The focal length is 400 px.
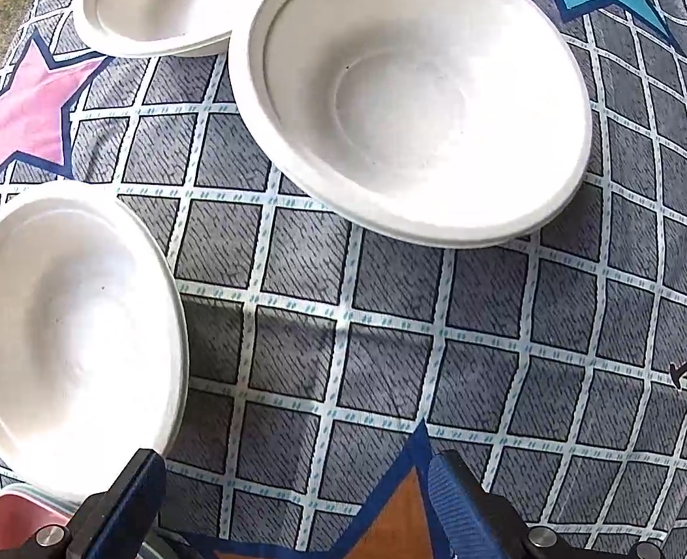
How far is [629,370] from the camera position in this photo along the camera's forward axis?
15.8cm

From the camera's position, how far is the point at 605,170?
6.44 inches

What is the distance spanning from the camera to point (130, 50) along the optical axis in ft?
0.43

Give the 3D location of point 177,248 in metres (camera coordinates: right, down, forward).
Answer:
(-0.074, -0.016, 0.170)

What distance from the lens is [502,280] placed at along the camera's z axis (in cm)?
16.3

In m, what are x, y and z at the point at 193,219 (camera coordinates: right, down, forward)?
(-0.066, -0.029, 0.170)

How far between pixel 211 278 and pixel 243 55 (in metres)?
0.10

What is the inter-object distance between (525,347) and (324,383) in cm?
9.0

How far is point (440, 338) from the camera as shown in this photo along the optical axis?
164mm

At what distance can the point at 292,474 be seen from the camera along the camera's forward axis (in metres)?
0.17

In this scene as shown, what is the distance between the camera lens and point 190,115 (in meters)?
0.17

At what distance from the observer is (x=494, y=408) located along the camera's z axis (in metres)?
0.16

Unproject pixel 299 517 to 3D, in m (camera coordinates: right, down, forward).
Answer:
(-0.018, 0.111, 0.164)

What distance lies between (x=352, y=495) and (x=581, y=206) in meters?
0.17

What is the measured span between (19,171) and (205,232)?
13.7 cm

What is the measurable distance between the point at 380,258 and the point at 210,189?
0.08 metres

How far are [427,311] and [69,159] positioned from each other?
7.80 inches

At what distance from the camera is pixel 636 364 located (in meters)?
0.16
